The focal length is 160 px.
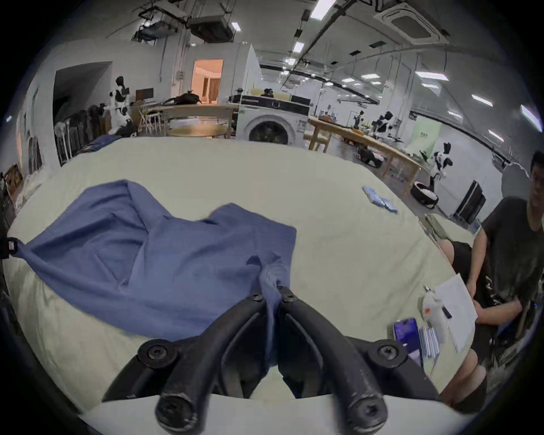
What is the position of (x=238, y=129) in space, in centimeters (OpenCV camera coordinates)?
(-29.1, -75.5, 123.6)

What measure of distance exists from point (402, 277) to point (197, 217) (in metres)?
0.466

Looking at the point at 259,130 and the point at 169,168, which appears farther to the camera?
the point at 259,130

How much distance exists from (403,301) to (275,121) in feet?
4.593

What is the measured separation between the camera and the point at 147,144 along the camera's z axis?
0.630m

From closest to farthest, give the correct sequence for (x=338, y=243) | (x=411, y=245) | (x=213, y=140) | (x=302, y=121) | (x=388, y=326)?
(x=388, y=326), (x=338, y=243), (x=411, y=245), (x=213, y=140), (x=302, y=121)

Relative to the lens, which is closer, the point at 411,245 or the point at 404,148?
the point at 411,245

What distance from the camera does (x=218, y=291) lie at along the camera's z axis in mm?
156

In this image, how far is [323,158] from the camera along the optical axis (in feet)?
2.711

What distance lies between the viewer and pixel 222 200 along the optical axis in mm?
357

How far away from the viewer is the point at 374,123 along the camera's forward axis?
150.27 inches

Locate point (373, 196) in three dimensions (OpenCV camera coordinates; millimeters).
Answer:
(389, -80, 539)

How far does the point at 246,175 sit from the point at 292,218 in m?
0.217

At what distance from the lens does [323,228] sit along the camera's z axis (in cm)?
34.6

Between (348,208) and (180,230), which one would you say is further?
(348,208)

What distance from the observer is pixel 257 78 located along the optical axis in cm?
538.8

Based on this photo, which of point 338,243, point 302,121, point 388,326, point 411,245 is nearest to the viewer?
point 388,326

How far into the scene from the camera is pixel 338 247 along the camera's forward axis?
31.2 cm

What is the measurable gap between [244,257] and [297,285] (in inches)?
3.81

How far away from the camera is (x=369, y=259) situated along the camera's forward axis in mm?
299

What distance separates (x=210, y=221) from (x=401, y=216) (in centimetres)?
65.9

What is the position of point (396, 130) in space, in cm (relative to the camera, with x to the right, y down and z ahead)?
(477.2, -335.0, 436.0)

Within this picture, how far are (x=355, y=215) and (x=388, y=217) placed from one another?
0.170 metres
